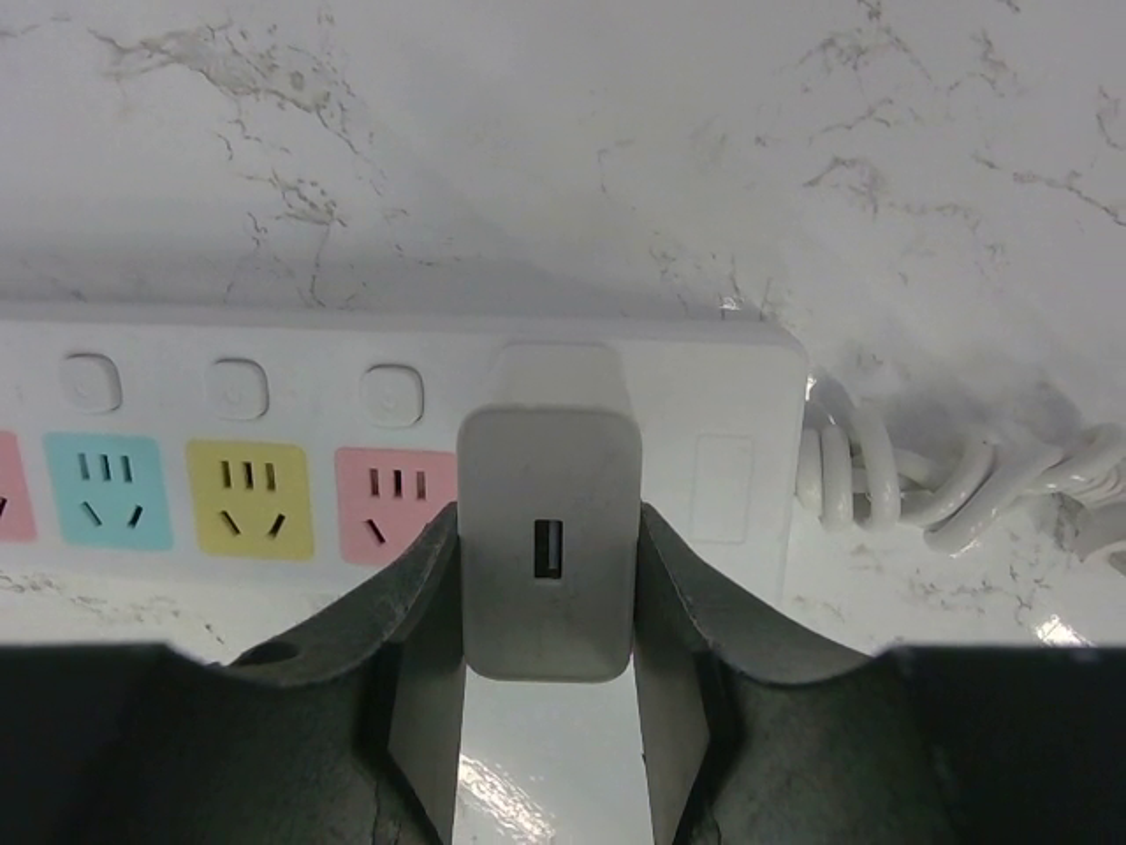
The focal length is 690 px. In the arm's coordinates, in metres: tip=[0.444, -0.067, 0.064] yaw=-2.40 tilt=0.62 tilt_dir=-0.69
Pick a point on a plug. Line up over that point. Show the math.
Plug: pixel (546, 509)
Where the gripper would land: (550, 519)
Offset right in the image ≈ 0.001 m
Offset up in the image ≈ 0.011 m
Image right, in the arm's axes = (cos(yaw), sin(yaw)) = (cos(-2.40), sin(-2.40)) = (-0.737, -0.675)
Image up, in the arm's axes = (-sin(yaw), cos(yaw)) = (0.675, -0.737)
Move = offset right · image right + offset up · image up = 0.001 · (-0.737, -0.675) + 0.011 · (0.675, -0.737) = (0.007, -0.009) m
New position = tip + move = (0.444, -0.067) + (0.007, -0.009) = (0.451, -0.076) m
Length of the move = √(0.007² + (-0.009)²) = 0.011 m
Already lined up (within 0.02 m)? 0.011 < 0.02, so yes
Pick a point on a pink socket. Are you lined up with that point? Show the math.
Pink socket: pixel (394, 504)
Where the gripper would land: (550, 519)
Offset right in the image ≈ -0.046 m
Offset up in the image ≈ -0.011 m (measured in the arm's xy plane; from this camera angle, the point appears above the landing spot)
Image right, in the arm's axes = (cos(yaw), sin(yaw)) = (cos(-2.40), sin(-2.40)) = (-0.737, -0.675)
Image up, in the arm's axes = (-sin(yaw), cos(yaw)) = (0.675, -0.737)
Move = offset right · image right + offset up · image up = -0.046 · (-0.737, -0.675) + (-0.011) · (0.675, -0.737) = (0.026, 0.039) m
New position = tip + move = (0.444, -0.067) + (0.026, 0.039) = (0.470, -0.028) m
Length of the move = √(0.026² + 0.039²) = 0.047 m
Lined up (within 0.02 m)? 0.047 ≥ 0.02, so no
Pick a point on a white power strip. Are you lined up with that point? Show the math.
White power strip: pixel (739, 458)
Where the gripper would land: (550, 519)
Offset right in the image ≈ 0.046 m
Offset up in the image ≈ 0.003 m
Image right, in the arm's axes = (cos(yaw), sin(yaw)) = (cos(-2.40), sin(-2.40)) = (-0.737, -0.675)
Image up, in the arm's axes = (-sin(yaw), cos(yaw)) = (0.675, -0.737)
Move = offset right · image right + offset up · image up = 0.046 · (-0.737, -0.675) + 0.003 · (0.675, -0.737) = (-0.032, -0.033) m
New position = tip + move = (0.444, -0.067) + (-0.032, -0.033) = (0.412, -0.100) m
Length of the move = √((-0.032)² + (-0.033)²) = 0.046 m
Lined up (within 0.02 m)? 0.046 ≥ 0.02, so no
